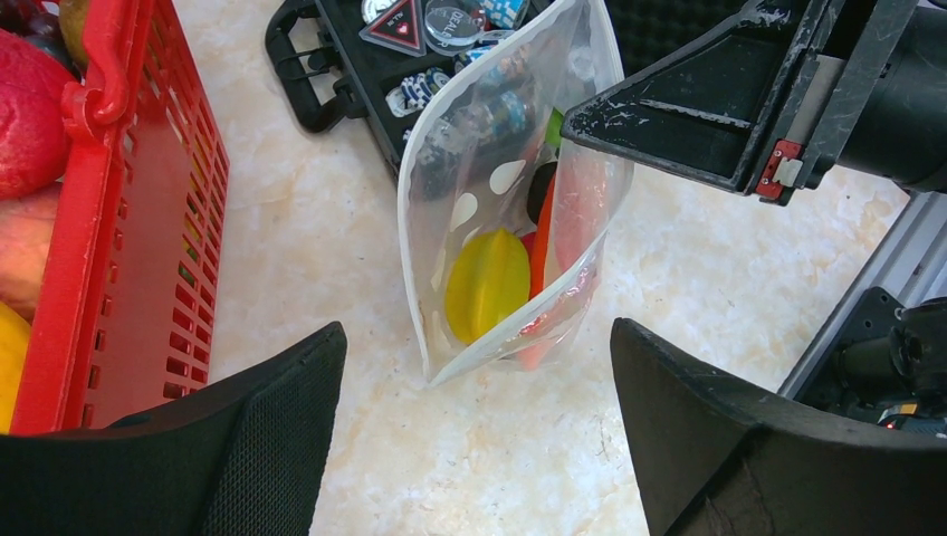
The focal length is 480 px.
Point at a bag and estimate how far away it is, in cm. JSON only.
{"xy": [478, 150], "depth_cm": 27.6}
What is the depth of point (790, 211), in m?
0.529
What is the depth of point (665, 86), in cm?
19.8
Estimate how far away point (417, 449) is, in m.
0.392
